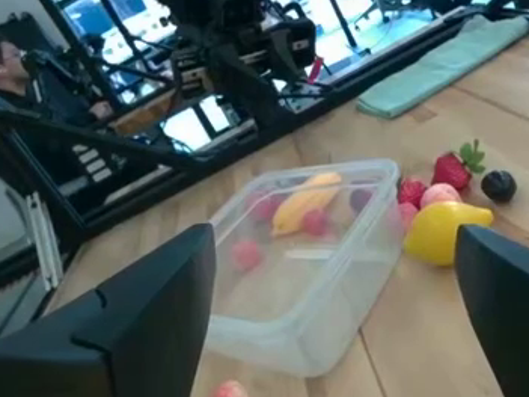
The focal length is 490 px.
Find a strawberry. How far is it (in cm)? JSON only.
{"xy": [452, 175], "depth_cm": 40.6}
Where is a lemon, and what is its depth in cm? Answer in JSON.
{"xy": [443, 216], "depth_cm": 33.6}
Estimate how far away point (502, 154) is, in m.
0.428
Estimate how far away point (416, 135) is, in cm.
54.2
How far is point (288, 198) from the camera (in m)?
0.468
